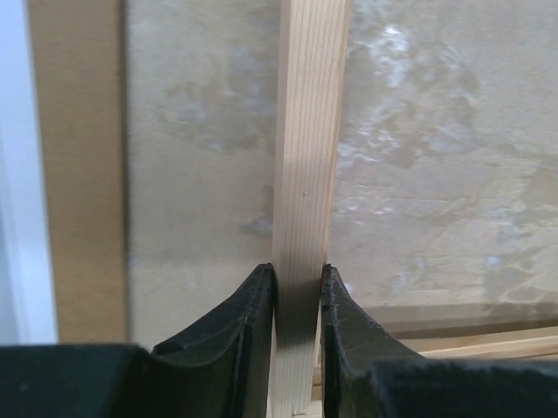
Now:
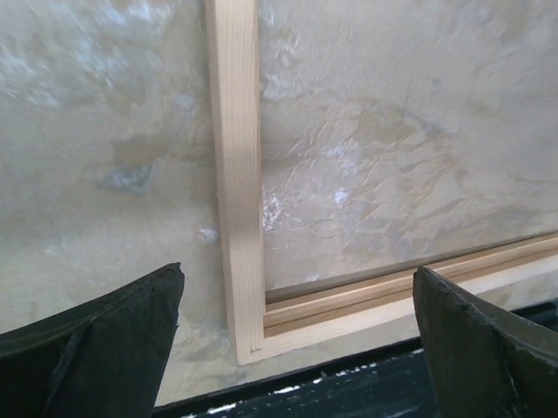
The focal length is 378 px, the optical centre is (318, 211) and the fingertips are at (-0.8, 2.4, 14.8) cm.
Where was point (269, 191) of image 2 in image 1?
[415, 250]
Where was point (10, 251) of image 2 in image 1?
[157, 285]
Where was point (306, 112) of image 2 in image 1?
[472, 168]
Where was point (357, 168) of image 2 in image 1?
[519, 233]
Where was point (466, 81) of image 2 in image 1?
out of view
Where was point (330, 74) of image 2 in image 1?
[510, 127]
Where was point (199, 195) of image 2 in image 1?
[342, 248]
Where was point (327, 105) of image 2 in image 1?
[498, 161]
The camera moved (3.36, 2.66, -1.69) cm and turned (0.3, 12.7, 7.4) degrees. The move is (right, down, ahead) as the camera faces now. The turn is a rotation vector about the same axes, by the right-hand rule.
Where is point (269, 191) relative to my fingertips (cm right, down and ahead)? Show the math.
Same point in image 1: (415, 250)
Lens distortion: small
Corrected for the turn = (415, 250) rotated by (-0.3, -12.7, -7.4) degrees = (334, 244)
Disparity in x = 334 − 269 = 65 px
Pixels from centre = 334 − 318 = 16 px
Depth = (focal length × move right − pixels from centre × move ahead) / disparity = (378 × 3.36 − 16 × (-1.69)) / 65 = (1270.08 − (-27.04)) / 65 = 1297.12 / 65 = 20.0 cm
Right of the camera = (x − centre x) × depth / focal length = (269 − 318) × 20.0 / 378 = -2.6 cm
Down from the camera = (y − centre y) × depth / focal length = (191 − 211) × 20.0 / 378 = -1.1 cm
Offset = (right, down, depth) − fingertips = (-2.6, -1.1, 20.0) − (-0.8, 2.4, 14.8) = (-1.8, -3.5, 5.2) cm
Is that point where the fingertips would close? no
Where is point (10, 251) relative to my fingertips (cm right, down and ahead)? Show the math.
Same point in image 1: (157, 285)
Lens distortion: small
Corrected for the turn = (157, 285) rotated by (-0.3, -12.7, -7.4) degrees = (59, 326)
Disparity in y = 326 − 251 = 75 px
Pixels from centre = 326 − 211 = 115 px
Depth = (focal length × move down − pixels from centre × move ahead) / disparity = (378 × 2.66 − 115 × (-1.69)) / 75 = (1005.48 − (-194.35)) / 75 = 1199.83 / 75 = 16.0 cm
Right of the camera ≈ -13.3 cm
Down from the camera ≈ 1.7 cm
Offset = (right, down, depth) − fingertips = (-13.3, 1.7, 16.0) − (-0.8, 2.4, 14.8) = (-12.5, -0.7, 1.2) cm
Is that point where the fingertips would close? no
